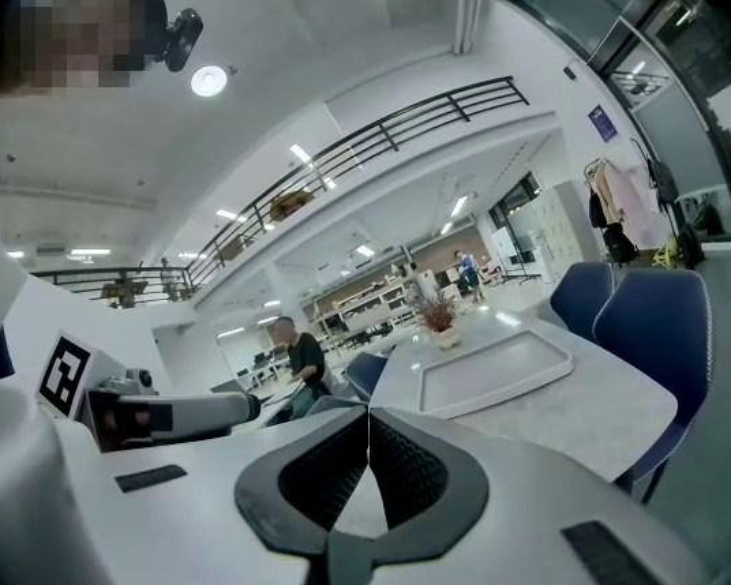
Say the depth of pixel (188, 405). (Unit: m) 0.109m.
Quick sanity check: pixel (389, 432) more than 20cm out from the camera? No.
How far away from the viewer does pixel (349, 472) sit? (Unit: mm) 81mm.
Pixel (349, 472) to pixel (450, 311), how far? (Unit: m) 0.803m.
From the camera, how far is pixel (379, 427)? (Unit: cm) 8.7cm.
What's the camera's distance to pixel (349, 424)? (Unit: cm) 8.6cm.
